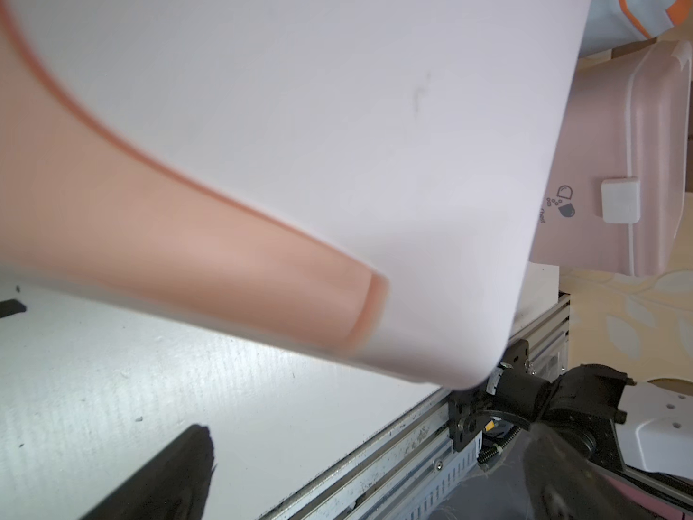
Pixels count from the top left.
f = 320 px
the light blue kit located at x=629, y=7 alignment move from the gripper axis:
right 208 mm; up 143 mm
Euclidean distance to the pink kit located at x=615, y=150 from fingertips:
362 mm
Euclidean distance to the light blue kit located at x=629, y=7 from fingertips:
354 mm
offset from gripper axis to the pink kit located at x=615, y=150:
right 245 mm; up 38 mm
